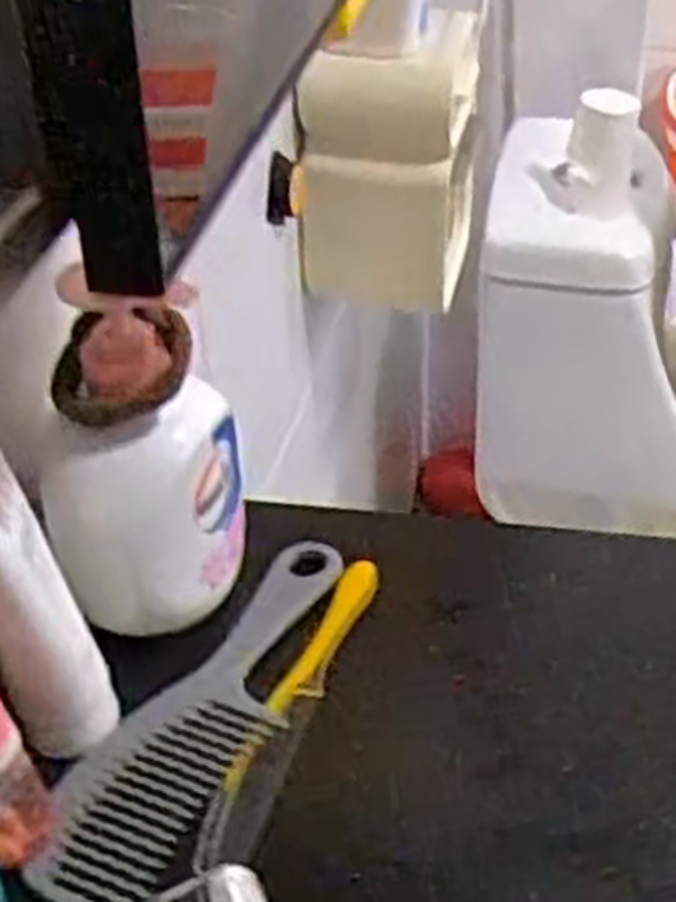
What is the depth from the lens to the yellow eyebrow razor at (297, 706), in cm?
54.3
